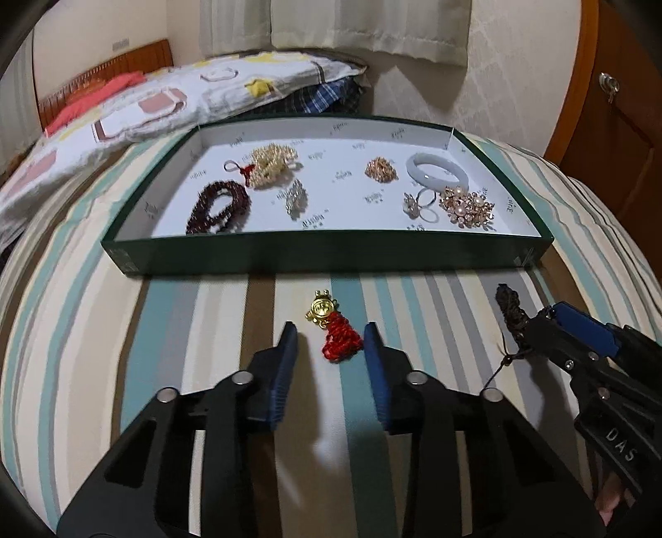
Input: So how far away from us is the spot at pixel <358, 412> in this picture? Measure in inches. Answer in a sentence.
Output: It's about 4.1 in away.
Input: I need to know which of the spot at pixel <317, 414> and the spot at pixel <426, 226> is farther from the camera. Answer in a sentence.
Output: The more distant is the spot at pixel <426, 226>.
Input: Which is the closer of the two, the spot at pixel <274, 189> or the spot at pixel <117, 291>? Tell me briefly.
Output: the spot at pixel <117, 291>
